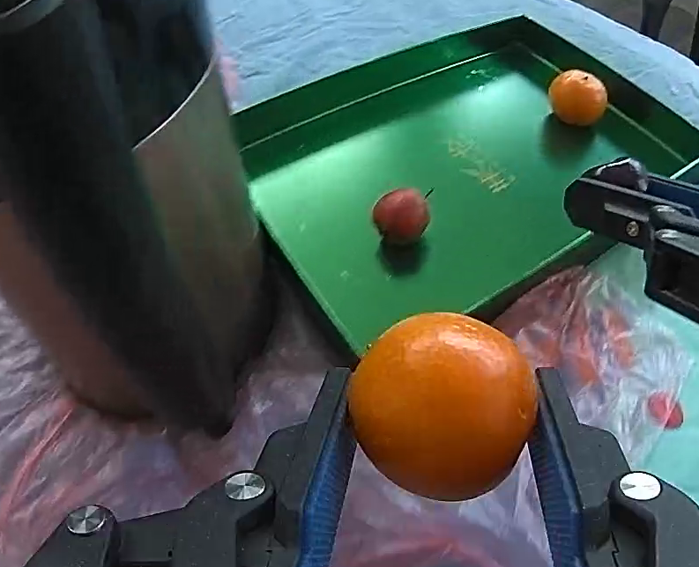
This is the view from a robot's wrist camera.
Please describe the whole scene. A gripper is holding an orange fruit in the foreground, in front of a shiny green tray with a small red fruit and another orange fruit on it. A large silver and dark container stands on the left, and part of another dark mechanical arm or gripper comes in from the right. The table is covered with a light blue cloth and some crinkled, see-through plastic.
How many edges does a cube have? A cube has twelve edges.
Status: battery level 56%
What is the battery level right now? 56%
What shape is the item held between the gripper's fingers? It is round, like a slightly flattened ball.
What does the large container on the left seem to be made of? Metal, with a dark part in front
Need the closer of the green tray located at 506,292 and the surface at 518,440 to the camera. The surface at 518,440.
